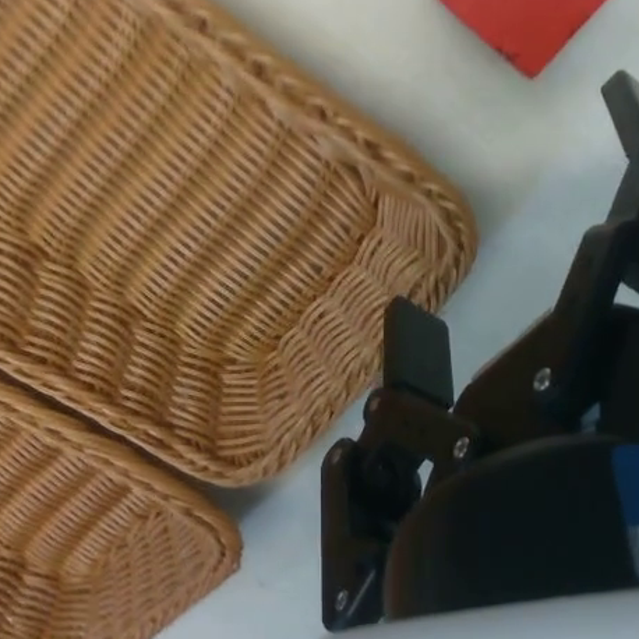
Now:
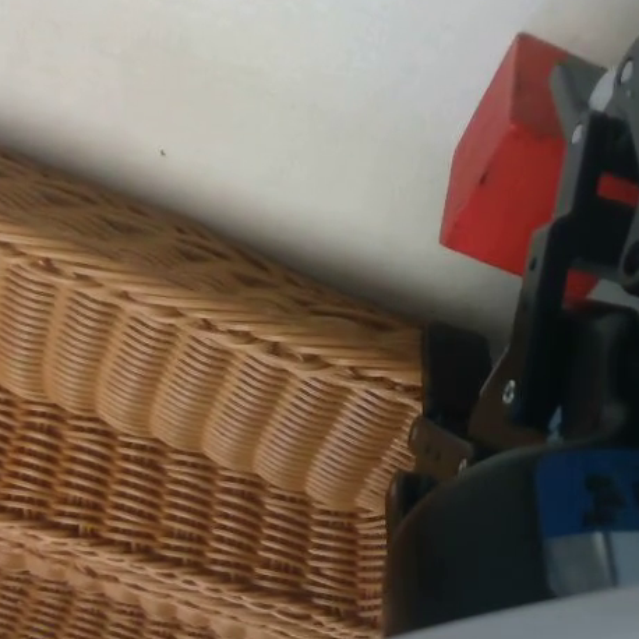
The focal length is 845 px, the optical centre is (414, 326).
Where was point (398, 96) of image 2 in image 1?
out of view
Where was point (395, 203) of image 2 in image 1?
[364, 5]
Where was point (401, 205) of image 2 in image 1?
[368, 9]
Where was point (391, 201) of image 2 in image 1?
[361, 2]
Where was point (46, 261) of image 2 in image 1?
out of view
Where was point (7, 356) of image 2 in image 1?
out of view
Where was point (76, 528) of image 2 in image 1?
out of view
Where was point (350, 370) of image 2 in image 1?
[320, 116]
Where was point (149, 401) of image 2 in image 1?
[47, 187]
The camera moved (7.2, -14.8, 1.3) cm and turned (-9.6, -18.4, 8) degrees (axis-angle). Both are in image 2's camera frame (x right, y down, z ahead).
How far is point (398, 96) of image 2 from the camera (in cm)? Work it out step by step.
Match in image 1: out of view, so can't triangulate
Depth by eye ≈ 27.1 cm
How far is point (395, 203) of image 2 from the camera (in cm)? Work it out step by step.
Match in image 1: (364, 5)
Lens distortion: small
Corrected for the turn = (364, 5) rotated by (9.6, 18.4, -8) degrees = (587, -190)
Parallax in y = -190 - 203 = -393 px
Pixels from centre = -190 - 326 = -516 px
Depth = (focal length × move down - pixels from centre × move ahead) / parallax = (845 × (-14.8) - (-516) × 1.3) / (-393) = (-12506 - (-670.8)) / (-393) = -11835.2 / (-393) = 30.1 cm
